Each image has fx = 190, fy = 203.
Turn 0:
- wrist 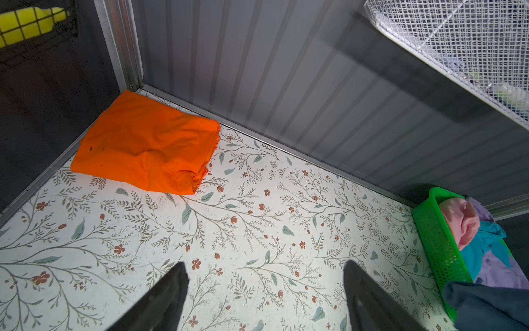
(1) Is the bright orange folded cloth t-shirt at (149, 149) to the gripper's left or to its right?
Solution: left
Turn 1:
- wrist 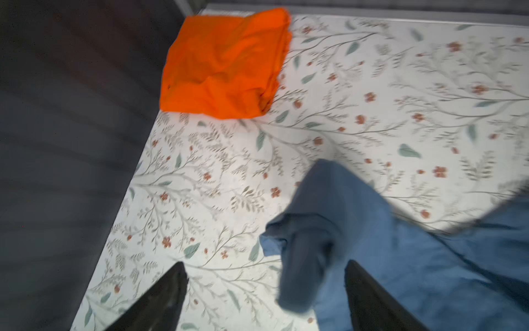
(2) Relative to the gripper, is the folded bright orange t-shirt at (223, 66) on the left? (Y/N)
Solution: Y
